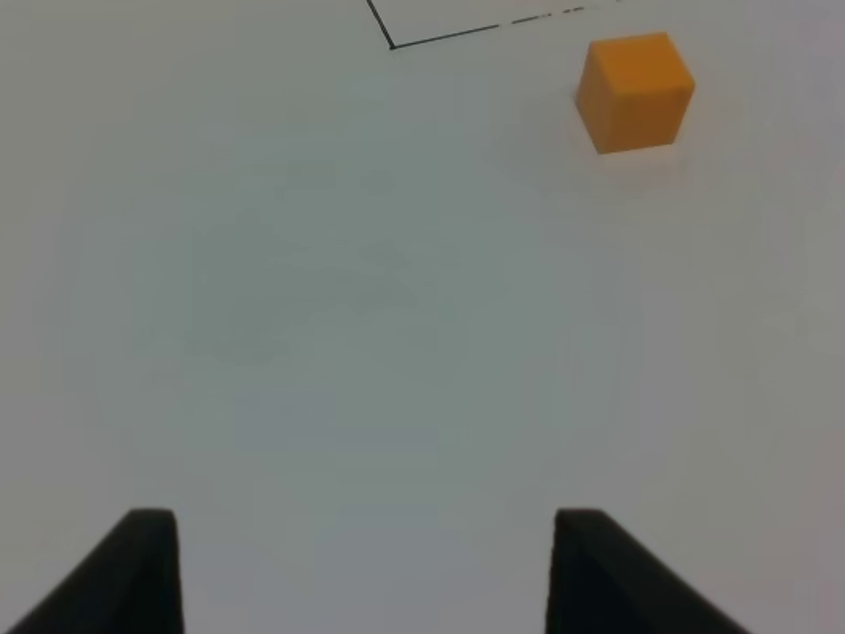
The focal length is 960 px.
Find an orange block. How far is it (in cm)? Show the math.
Location: (639, 85)
Edge pixels: (576, 101), (694, 84)
Size in pixels = sqrt((694 - 576)**2 + (101 - 84)**2) = 119 px
True size ~ 5.8 cm
Distance = focal length * true size / size in pixels = 960 * 5.8 / 119 = 46.8 cm
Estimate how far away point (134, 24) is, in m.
0.527
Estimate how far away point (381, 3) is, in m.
0.536
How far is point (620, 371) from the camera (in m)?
0.382
